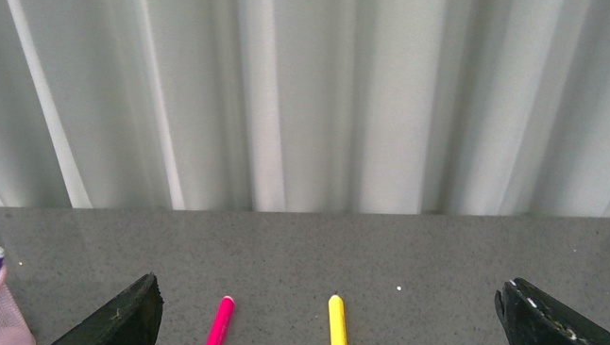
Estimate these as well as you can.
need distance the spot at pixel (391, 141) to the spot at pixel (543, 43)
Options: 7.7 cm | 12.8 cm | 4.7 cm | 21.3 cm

21.3 cm

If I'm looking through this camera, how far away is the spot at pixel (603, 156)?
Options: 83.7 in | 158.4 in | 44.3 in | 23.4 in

23.4 in

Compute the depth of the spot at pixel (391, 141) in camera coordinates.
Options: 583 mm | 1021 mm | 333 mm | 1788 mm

583 mm

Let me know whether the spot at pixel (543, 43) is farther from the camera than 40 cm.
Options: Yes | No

Yes

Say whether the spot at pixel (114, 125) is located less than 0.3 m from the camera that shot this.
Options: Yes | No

No

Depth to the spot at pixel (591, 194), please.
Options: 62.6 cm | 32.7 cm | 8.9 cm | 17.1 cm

62.6 cm

